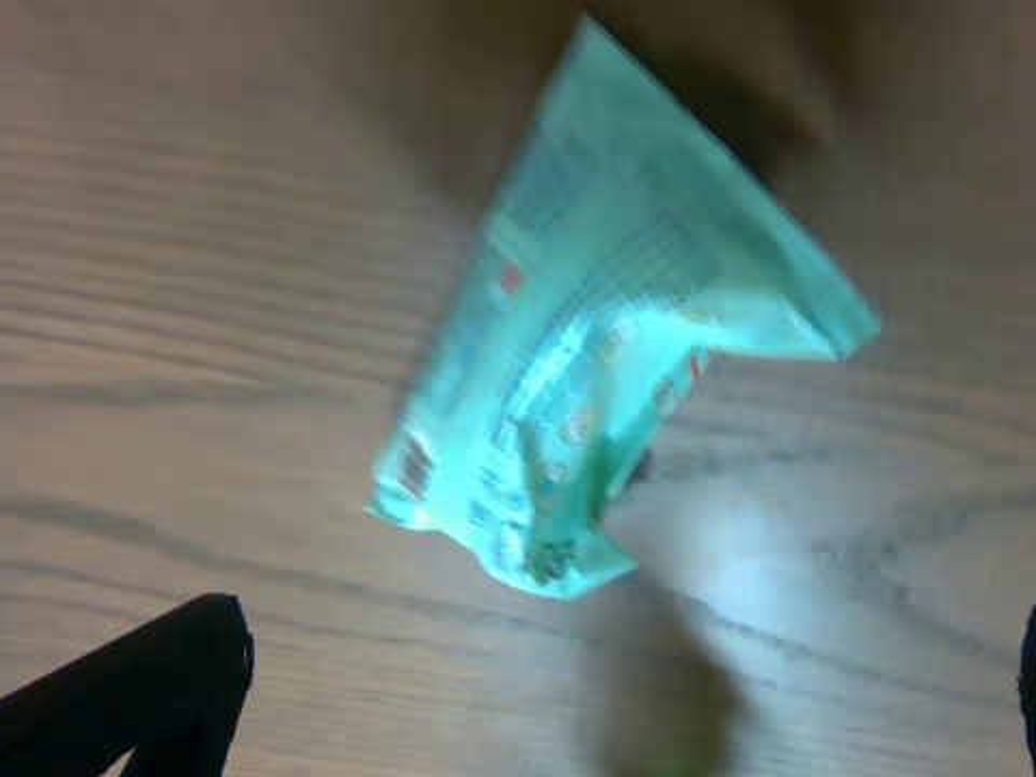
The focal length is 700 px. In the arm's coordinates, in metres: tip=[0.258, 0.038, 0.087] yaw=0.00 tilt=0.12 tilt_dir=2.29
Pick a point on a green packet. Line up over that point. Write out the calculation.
Green packet: at (648, 266)
Where the gripper would land: (593, 440)
Offset right in the image ≈ 0.010 m
Offset up in the image ≈ 0.041 m
Image right, in the arm's axes = (cos(yaw), sin(yaw)) = (cos(0.00), sin(0.00)) = (1.000, 0.000)
Image up, in the arm's axes = (-sin(yaw), cos(yaw)) = (0.000, 1.000)
Move = offset right × image right + offset up × image up = 0.010 × (1.000, 0.000) + 0.041 × (0.000, 1.000) = (0.010, 0.041) m
Goal = tip + move = (0.258, 0.038) + (0.010, 0.041) = (0.268, 0.079) m
Length of the move = √(0.010² + 0.041²) = 0.042 m
Lined up before the move (within 0.02 m)? 0.042 ≥ 0.02, so no
